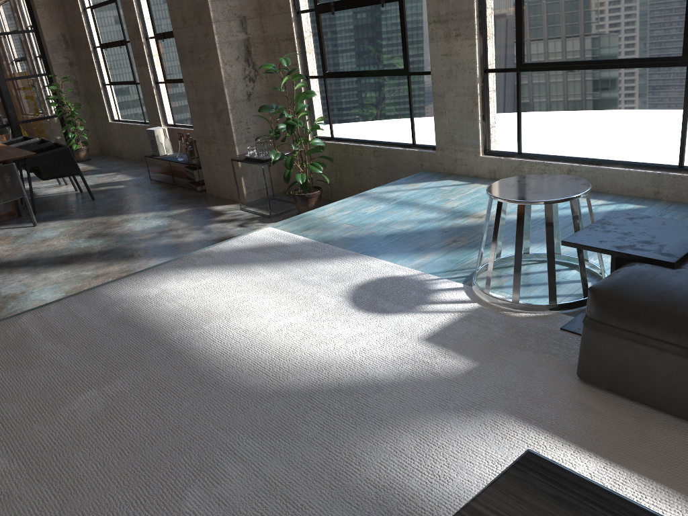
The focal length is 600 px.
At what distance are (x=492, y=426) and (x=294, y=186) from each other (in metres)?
5.26

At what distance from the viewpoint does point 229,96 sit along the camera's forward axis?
6298 millimetres

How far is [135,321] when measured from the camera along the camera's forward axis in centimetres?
299

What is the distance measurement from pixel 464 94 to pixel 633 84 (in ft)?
4.20

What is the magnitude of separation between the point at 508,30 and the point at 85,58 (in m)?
8.83

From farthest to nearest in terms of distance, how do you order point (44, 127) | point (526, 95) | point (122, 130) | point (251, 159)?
point (44, 127), point (122, 130), point (251, 159), point (526, 95)

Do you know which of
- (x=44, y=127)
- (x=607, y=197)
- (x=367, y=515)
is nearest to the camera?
(x=367, y=515)

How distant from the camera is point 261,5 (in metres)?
6.24

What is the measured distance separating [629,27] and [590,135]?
707 millimetres

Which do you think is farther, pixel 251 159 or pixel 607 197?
pixel 251 159

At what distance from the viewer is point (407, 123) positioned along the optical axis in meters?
5.31

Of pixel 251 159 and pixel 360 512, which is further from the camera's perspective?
pixel 251 159

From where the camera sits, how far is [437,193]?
14.8 feet

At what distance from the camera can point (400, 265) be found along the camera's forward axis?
325 centimetres

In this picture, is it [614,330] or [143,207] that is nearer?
[614,330]

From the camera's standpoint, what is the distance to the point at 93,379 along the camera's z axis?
2484 millimetres

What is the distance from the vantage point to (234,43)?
6215mm

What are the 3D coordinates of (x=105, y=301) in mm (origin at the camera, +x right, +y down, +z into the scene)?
(-1316, 239, 3292)

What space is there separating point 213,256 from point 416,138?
7.76ft

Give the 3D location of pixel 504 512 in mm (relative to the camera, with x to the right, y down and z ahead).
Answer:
(319, 505, 1180)

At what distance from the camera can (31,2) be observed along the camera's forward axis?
10.5 metres

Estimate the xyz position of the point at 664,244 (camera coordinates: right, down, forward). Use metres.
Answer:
(1.15, -0.05, 2.13)

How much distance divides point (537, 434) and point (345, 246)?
2004 millimetres
